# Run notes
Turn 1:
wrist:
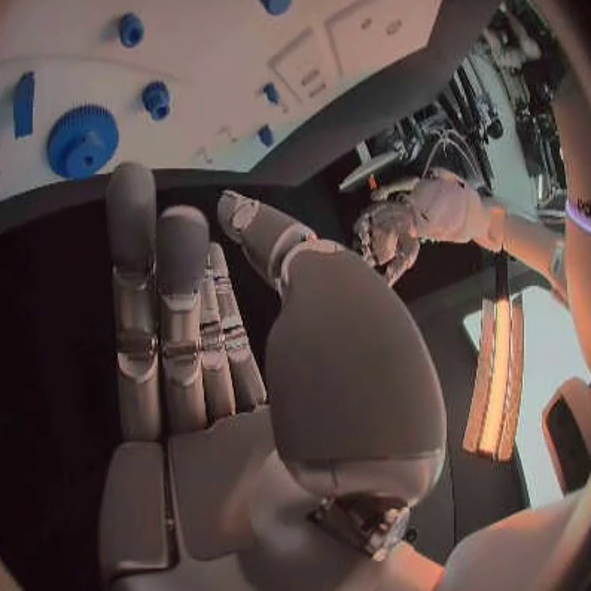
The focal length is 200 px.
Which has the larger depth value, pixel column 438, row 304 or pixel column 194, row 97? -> Pixel column 438, row 304.
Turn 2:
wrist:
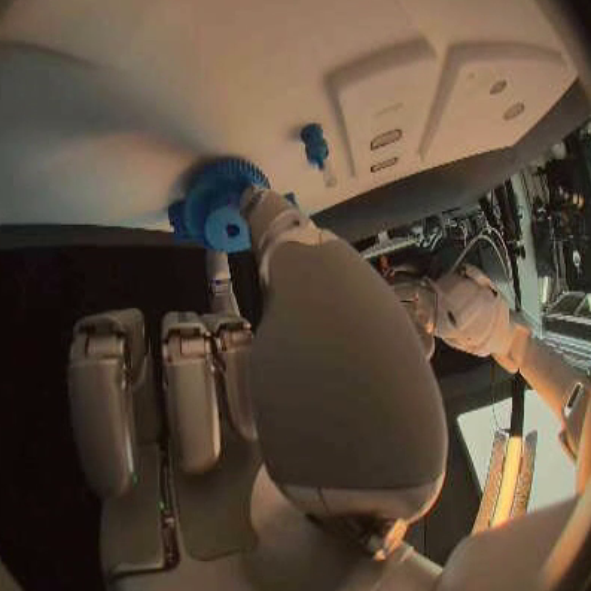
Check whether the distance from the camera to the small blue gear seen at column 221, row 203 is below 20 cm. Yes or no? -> Yes.
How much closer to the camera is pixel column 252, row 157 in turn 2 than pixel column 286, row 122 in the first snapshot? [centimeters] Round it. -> 17 cm.
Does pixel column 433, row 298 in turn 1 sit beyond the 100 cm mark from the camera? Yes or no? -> Yes.
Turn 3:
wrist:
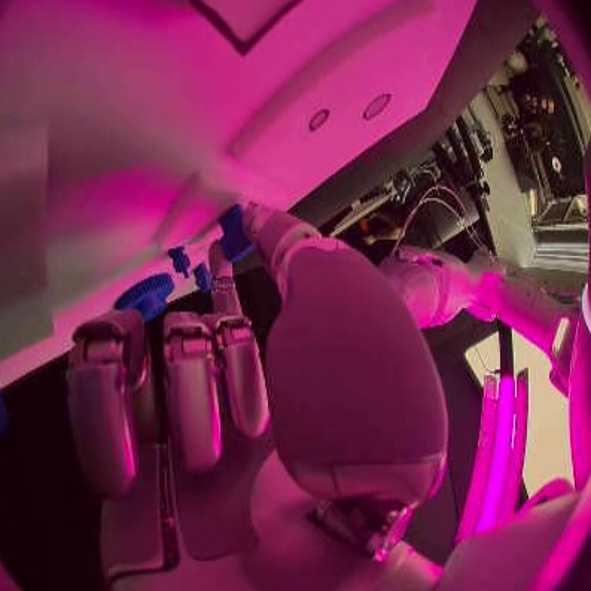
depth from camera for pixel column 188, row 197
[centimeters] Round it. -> 9 cm.
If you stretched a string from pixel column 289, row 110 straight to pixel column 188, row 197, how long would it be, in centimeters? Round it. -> 6 cm.
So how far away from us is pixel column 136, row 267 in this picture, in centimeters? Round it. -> 12 cm.
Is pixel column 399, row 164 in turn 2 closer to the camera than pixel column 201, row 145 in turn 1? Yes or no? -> Yes.
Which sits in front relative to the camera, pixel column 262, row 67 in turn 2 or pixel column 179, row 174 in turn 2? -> Pixel column 262, row 67 in turn 2.
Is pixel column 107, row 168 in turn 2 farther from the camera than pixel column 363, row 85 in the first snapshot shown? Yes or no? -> No.
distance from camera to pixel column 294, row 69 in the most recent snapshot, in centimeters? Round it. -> 6 cm.
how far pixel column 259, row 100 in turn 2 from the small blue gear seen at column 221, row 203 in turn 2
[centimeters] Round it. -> 6 cm.
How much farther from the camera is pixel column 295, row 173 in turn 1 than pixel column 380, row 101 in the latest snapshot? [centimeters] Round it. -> 49 cm.
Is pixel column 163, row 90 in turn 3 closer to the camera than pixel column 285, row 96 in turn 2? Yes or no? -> Yes.
